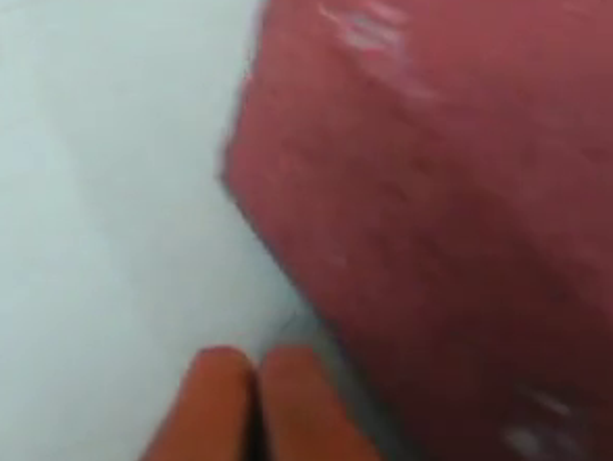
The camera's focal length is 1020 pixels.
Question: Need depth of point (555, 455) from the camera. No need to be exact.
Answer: approximately 110 mm

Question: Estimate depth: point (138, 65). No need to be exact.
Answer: approximately 155 mm

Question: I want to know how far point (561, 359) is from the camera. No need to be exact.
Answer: approximately 101 mm

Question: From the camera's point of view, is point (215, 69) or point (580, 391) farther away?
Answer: point (215, 69)

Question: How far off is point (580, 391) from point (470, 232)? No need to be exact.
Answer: approximately 18 mm

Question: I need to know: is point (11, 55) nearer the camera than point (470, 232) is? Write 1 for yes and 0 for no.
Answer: 0

